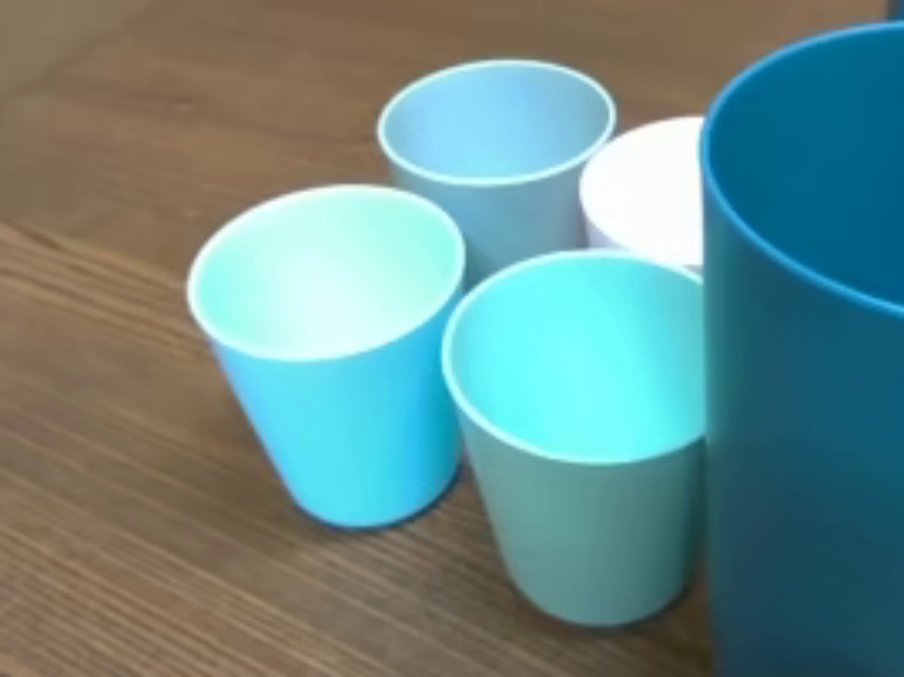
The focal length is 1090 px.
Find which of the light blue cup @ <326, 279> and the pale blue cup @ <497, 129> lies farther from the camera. Farther: the pale blue cup
